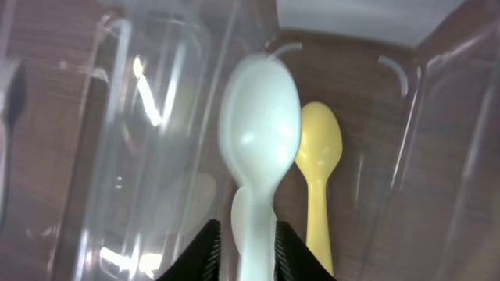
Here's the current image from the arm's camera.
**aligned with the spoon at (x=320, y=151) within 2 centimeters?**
no

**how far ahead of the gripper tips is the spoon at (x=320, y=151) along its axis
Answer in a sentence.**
Moving straight along its axis, the tool tip reaches the level of the spoon at (x=320, y=151) after 78 millimeters.

